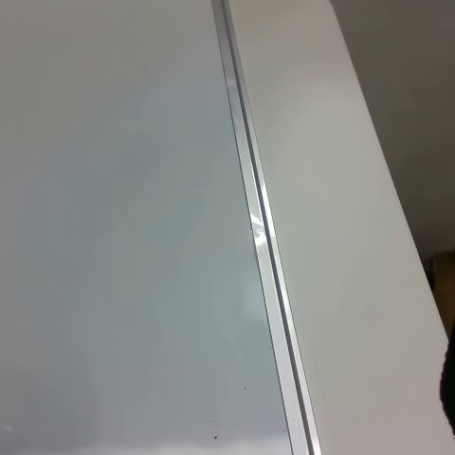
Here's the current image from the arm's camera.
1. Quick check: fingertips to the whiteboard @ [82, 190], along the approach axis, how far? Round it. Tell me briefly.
It's 32 centimeters.
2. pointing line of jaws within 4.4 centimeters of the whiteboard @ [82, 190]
No
